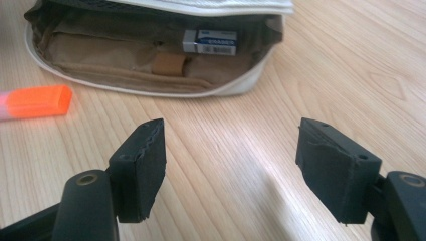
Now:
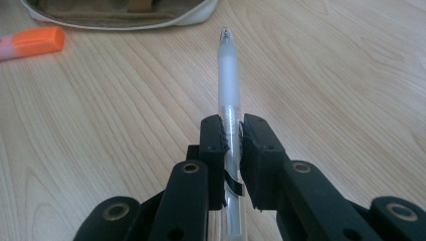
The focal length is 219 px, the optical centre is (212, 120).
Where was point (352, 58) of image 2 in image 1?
out of view
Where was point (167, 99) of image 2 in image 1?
[194, 208]
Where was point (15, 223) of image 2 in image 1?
out of view
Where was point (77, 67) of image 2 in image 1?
[82, 141]
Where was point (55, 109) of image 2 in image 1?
[47, 203]
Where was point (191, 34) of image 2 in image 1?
[228, 110]
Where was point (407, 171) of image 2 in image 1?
out of view
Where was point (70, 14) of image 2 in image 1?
[82, 67]
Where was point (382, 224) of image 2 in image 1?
on the gripper
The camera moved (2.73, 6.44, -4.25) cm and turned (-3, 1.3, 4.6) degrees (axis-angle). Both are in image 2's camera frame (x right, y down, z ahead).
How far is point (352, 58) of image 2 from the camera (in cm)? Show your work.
Match in image 1: out of view, so can't triangulate
Depth by eye ≈ 17.9 cm
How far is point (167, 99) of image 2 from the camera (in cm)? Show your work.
Match in image 1: (194, 208)
Lens distortion: small
With the camera's turn undone = (194, 208) rotated by (3, -1.3, -4.6) degrees = (196, 196)
Shift in y = 196 − 99 = 97 px
Pixels from centre = 196 − 120 = 76 px
Depth = (focal length × move down − pixels from centre × move ahead) ÷ shift = (219 × 6.44 − 76 × (-4.25)) ÷ 97 = (1410.36 − (-323)) ÷ 97 = 1733.36 ÷ 97 = 17.9 cm
